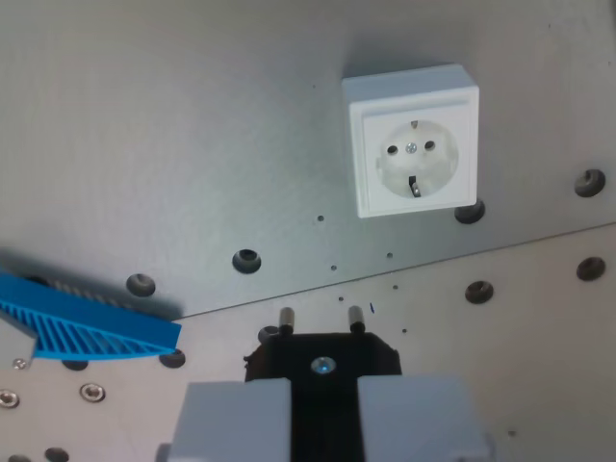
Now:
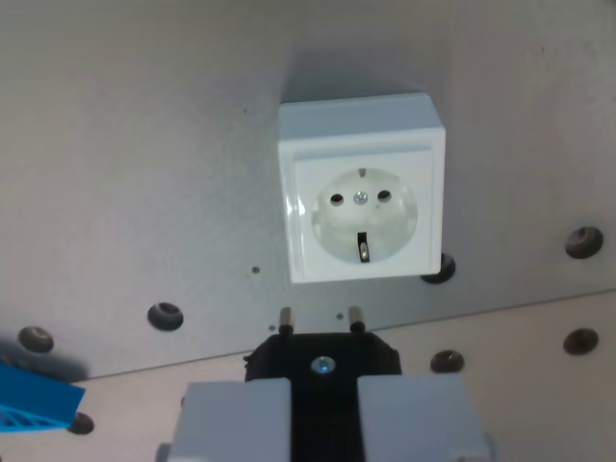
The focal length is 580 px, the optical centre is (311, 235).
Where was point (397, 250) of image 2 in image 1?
[443, 186]
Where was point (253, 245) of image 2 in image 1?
[319, 197]
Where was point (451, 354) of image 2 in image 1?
[483, 286]
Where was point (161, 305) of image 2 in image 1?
[242, 252]
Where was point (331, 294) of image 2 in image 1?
[382, 236]
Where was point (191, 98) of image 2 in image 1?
[271, 77]
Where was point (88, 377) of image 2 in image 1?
[182, 316]
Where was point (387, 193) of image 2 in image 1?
[432, 143]
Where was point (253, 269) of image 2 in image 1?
[319, 218]
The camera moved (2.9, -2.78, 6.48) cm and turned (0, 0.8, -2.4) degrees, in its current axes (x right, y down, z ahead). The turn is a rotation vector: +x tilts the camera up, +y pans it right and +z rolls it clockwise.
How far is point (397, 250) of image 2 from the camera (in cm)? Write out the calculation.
In image 1: (443, 186)
Lens distortion: small
With the camera's turn undone = (443, 186) rotated by (0, -0.8, 2.4) degrees = (436, 192)
Shift in y = 192 - 250 = -58 px
Pixels from centre = 192 - 235 = -43 px
Depth = (focal length * move down - pixels from centre * move ahead) / shift = (580 * (-2.78) - (-43) * 6.48) / (-58) = (-1612.4 - (-278.64)) / (-58) = -1333.76 / (-58) = 23.0 cm
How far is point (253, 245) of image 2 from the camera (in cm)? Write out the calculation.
In image 1: (319, 197)
Lens distortion: small
With the camera's turn undone = (319, 197) rotated by (0, -0.8, 2.4) degrees = (312, 197)
Shift in x = 312 - 253 = 59 px
Pixels from centre = 312 - 311 = 1 px
Depth = (focal length * move right - pixels from centre * move ahead) / shift = (580 * 2.9 - 1 * 6.48) / 59 = (1682 - 6.48) / 59 = 1675.52 / 59 = 28.4 cm
